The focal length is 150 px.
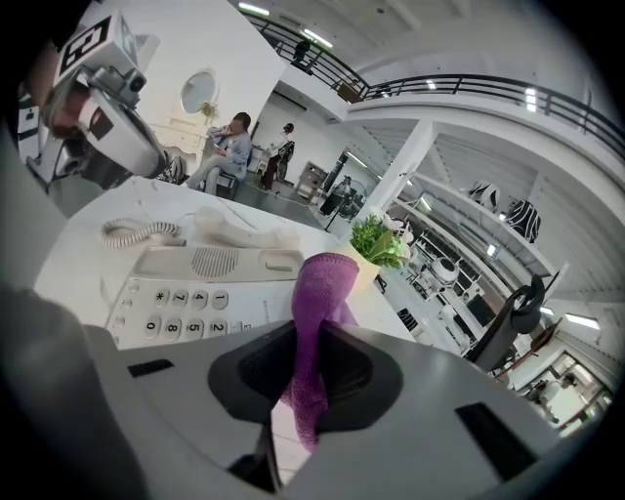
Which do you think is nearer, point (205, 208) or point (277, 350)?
point (277, 350)

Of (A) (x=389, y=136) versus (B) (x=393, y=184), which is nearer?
(B) (x=393, y=184)

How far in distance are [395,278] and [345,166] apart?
4.595 m

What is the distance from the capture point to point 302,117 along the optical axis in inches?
142.43

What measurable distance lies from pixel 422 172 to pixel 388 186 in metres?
2.535

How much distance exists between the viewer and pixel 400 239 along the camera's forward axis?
10.37 inches

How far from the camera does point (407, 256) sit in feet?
0.850

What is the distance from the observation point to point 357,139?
4.135 m

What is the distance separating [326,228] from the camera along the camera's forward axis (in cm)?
354.6

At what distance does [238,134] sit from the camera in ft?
4.188

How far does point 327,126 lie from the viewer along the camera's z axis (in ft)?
12.874

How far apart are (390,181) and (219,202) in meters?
2.023

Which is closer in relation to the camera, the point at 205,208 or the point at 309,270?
the point at 309,270

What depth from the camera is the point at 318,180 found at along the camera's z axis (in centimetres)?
506.7

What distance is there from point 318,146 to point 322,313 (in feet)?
17.867

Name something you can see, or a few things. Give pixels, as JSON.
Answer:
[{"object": "coiled cord", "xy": [138, 233]}]

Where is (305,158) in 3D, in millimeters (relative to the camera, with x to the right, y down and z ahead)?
(-206, -3007, 4509)

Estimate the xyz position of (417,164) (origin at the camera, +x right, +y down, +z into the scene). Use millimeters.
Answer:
(1426, -1122, 1568)
